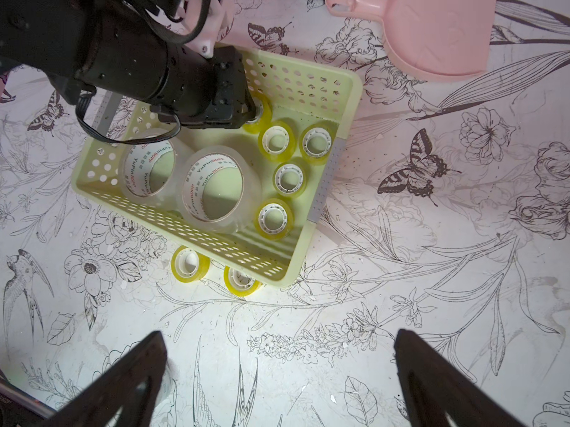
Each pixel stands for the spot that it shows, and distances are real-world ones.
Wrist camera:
The distance separating point (191, 356) and point (285, 175) is roughly 251 millimetres.
The distance between the lens and point (127, 322) is 335 millimetres.
The straight-line distance between point (193, 236) and point (41, 189) is 338 millimetres.
In the depth comparison of point (195, 56) and point (41, 189), the closer one is point (195, 56).
The distance from the camera to point (191, 356) is 312 millimetres.
Between point (418, 101) and point (195, 56), the distance is 263 millimetres.
The camera sees point (418, 101) at a depth of 302 millimetres.
